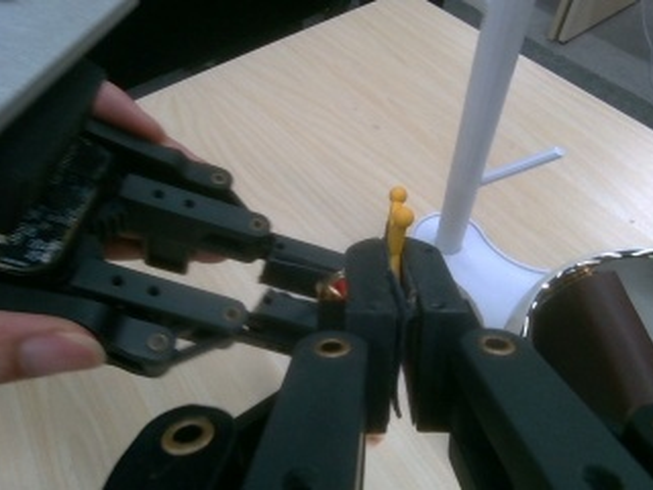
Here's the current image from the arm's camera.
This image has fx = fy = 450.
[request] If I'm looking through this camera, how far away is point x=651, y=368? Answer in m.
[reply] 0.175 m.
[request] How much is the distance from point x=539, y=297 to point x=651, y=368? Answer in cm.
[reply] 5.6 cm.
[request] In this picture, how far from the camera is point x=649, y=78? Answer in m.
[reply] 1.494 m.
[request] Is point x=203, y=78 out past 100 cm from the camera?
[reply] No.
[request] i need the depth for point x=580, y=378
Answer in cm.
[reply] 19.7 cm.
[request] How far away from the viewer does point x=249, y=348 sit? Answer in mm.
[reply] 309 mm.
